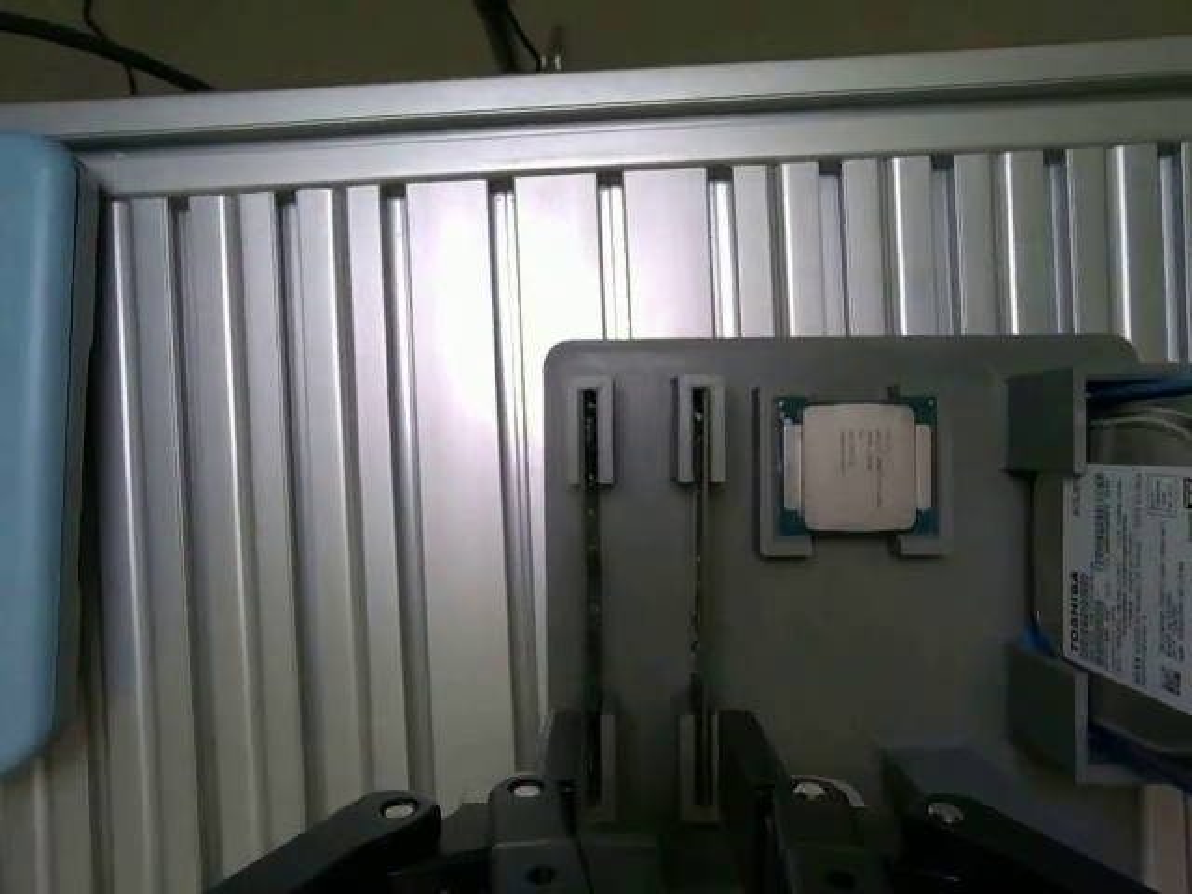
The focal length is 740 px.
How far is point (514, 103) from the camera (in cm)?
26.5
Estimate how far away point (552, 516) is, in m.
0.260
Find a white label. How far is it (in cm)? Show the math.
Location: (1127, 513)
Endpoints: (1127, 466), (1127, 686)
Apparent size = 686 - 466 = 220 px
Actual size ≈ 6.1 cm
Distance = focal length · actual size / apparent size = 740 · 6.1 / 220 = 20.5 cm
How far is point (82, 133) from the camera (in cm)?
26.8
